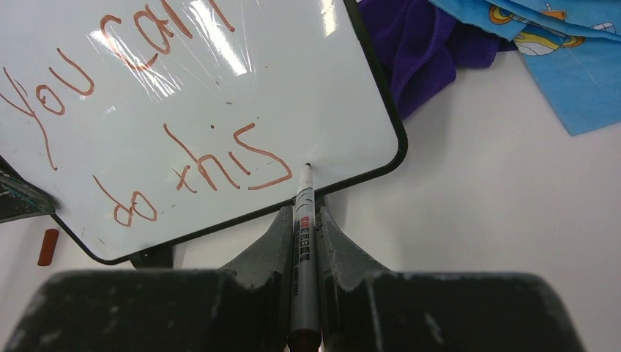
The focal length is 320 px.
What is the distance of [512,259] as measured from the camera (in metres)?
0.185

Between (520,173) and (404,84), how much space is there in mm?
94

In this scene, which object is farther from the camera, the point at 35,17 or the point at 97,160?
the point at 97,160

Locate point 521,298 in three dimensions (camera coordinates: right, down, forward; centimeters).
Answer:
(2.2, 1.3, 3.2)

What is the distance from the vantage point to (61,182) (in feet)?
0.829

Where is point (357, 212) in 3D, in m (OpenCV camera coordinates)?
(0.036, 0.026, 0.236)

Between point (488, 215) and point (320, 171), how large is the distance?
4.35 inches

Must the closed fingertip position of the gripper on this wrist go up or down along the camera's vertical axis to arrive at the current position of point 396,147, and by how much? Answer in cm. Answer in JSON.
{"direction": "up", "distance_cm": 3.5}

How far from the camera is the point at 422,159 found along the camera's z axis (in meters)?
0.232

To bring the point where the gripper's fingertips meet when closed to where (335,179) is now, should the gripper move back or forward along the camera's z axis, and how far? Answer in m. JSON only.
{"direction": "forward", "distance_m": 0.063}

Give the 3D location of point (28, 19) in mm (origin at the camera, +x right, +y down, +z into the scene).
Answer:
(-169, -95, 190)

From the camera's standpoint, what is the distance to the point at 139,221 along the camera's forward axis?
0.260 meters

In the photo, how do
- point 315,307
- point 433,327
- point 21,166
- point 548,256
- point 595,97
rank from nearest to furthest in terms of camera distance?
point 433,327
point 315,307
point 548,256
point 595,97
point 21,166

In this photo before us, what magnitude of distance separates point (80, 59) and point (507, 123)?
284 mm

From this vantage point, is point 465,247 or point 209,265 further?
point 209,265

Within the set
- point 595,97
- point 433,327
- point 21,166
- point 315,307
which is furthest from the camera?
point 21,166

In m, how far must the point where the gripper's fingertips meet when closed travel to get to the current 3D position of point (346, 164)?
0.067

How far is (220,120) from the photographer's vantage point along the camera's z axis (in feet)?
0.668

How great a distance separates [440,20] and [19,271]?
0.523m

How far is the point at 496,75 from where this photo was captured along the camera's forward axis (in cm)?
23.4

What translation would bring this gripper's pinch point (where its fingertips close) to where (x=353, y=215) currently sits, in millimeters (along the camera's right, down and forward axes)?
(35, 12, 87)

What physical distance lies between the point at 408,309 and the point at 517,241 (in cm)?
19.5

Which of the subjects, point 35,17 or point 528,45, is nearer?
point 35,17

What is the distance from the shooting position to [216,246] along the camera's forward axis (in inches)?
10.84

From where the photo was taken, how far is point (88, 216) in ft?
0.874

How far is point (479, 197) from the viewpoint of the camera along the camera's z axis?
20.6 cm

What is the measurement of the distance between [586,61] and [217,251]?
1.002ft
